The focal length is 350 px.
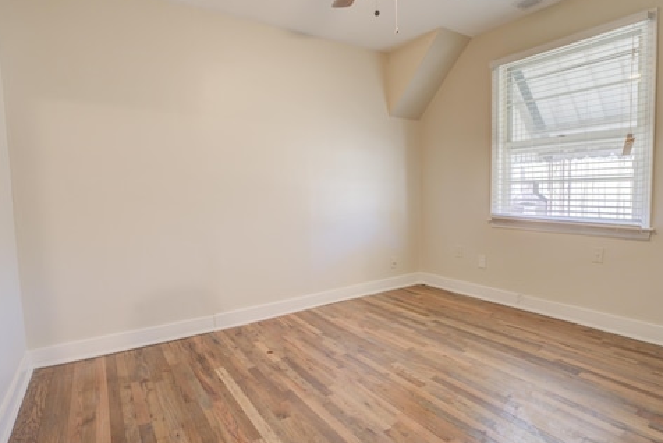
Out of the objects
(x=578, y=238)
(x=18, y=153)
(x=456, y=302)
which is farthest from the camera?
(x=456, y=302)

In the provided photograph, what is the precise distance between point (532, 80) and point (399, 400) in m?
2.91

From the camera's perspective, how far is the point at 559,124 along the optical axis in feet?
9.88

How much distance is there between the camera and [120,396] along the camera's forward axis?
199cm

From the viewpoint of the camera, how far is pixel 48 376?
2.21 meters

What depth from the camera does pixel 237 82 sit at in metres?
2.97

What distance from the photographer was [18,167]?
7.27 ft

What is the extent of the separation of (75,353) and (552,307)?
149 inches

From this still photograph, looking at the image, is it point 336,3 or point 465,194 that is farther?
point 465,194

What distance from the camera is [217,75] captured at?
2883 millimetres

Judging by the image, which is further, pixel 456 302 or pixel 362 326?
pixel 456 302

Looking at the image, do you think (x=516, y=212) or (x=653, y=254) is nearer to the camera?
(x=653, y=254)

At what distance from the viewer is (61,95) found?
2329 millimetres

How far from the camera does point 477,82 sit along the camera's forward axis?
3.54 meters

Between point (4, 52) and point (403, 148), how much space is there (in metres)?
3.49

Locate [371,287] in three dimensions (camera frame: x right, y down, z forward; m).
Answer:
(0.43, 0.73, 3.89)

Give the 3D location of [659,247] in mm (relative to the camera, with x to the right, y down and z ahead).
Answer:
(2317, 182, 2531)

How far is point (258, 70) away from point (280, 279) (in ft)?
6.22

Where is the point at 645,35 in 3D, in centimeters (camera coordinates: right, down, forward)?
(220, -130, 250)

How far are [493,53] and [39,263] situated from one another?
4.11 meters

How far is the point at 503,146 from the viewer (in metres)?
3.41

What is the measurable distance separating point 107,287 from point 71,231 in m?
0.46

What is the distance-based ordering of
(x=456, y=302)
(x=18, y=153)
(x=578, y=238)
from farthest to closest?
(x=456, y=302), (x=578, y=238), (x=18, y=153)
